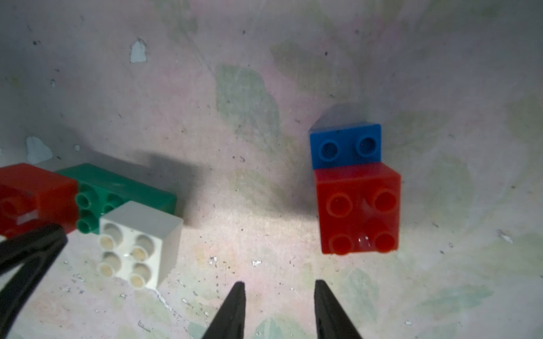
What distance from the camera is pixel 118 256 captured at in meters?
0.102

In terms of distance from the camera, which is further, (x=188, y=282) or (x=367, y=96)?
(x=188, y=282)

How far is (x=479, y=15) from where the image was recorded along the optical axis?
0.290 feet

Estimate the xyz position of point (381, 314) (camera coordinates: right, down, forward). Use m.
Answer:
(0.076, 0.094, 0.135)

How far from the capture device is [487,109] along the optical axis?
97mm

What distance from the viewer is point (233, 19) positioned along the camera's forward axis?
0.334 ft

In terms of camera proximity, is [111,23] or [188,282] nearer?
[111,23]

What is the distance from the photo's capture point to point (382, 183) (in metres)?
0.074

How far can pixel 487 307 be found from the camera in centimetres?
12.4

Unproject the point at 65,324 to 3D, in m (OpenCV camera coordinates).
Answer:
(-0.189, 0.133, 0.181)

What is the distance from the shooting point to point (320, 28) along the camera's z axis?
0.321 feet

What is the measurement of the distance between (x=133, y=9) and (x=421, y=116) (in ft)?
0.525

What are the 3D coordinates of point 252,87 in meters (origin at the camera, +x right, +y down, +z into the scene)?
(-0.010, -0.042, 0.109)

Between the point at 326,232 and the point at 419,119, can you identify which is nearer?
the point at 326,232

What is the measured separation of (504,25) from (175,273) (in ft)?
0.754

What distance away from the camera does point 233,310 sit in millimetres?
73

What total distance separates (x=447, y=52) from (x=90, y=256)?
0.856 feet

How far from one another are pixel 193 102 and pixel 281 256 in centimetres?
10.6

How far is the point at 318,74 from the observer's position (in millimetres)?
103

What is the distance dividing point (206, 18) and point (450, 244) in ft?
0.594

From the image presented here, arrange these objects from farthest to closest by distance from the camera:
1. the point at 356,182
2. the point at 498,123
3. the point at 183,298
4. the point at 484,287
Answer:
the point at 183,298
the point at 484,287
the point at 498,123
the point at 356,182

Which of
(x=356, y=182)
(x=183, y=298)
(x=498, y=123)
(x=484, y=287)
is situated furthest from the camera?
(x=183, y=298)

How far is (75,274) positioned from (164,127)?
14.8 centimetres
